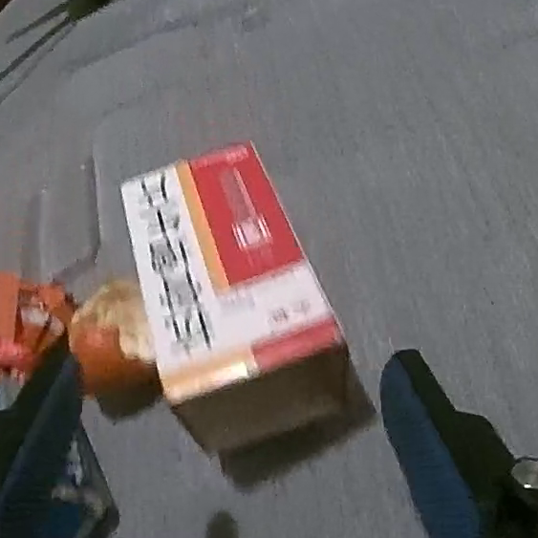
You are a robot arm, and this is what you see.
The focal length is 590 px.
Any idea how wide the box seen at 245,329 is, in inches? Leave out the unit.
1.8

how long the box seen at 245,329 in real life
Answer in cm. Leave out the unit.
9.1

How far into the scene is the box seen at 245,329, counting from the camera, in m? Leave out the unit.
0.147

